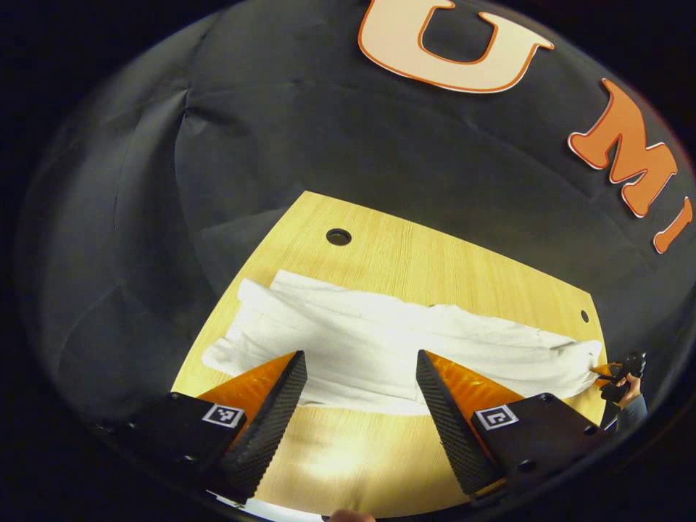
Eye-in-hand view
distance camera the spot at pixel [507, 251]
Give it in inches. 22 in
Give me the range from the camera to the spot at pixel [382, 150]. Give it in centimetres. 44 cm
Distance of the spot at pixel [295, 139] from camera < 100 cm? Yes
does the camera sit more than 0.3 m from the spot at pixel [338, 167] Yes
